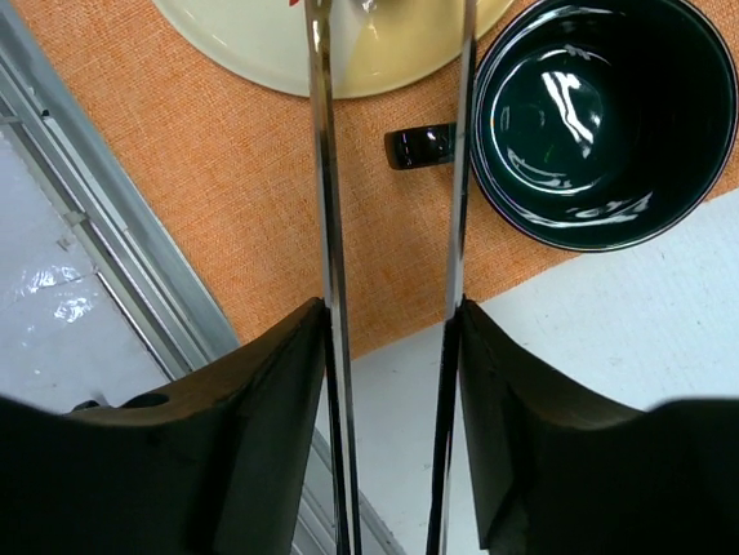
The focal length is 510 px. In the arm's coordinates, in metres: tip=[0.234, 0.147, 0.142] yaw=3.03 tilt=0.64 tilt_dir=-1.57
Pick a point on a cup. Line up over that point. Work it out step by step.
Cup: pixel (604, 103)
Where the gripper would land: (421, 226)
Error right in the image ≈ 0.086 m
Error up in the image ≈ 0.062 m
Image right, in the arm's axes = (cos(yaw), sin(yaw)) = (cos(3.03), sin(3.03)) = (-0.994, 0.111)
Image up, in the arm's axes = (-sin(yaw), cos(yaw)) = (-0.111, -0.994)
Move = error right · image right + error up · image up = 0.086 · (-0.994, 0.111) + 0.062 · (-0.111, -0.994) = (-0.092, -0.052) m
Goal = tip + move = (0.234, 0.147) + (-0.092, -0.052) = (0.142, 0.095) m
Length of the move = √((-0.092)² + (-0.052)²) = 0.106 m
Already lined up (within 0.02 m)? 0.106 ≥ 0.02, so no
